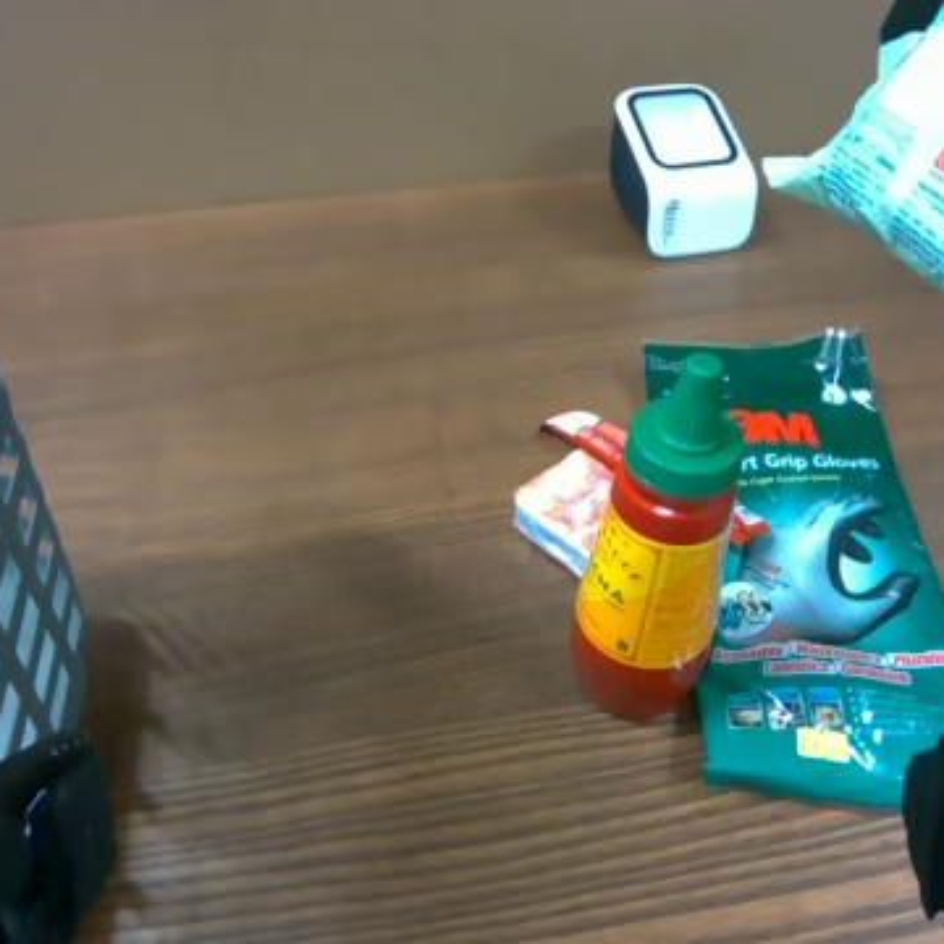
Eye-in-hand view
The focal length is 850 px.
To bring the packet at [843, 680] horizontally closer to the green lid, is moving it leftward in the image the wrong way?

no

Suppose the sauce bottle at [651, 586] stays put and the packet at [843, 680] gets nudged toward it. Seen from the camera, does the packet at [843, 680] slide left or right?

left

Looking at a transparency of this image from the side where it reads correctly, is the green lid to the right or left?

right

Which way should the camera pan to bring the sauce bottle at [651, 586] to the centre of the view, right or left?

right

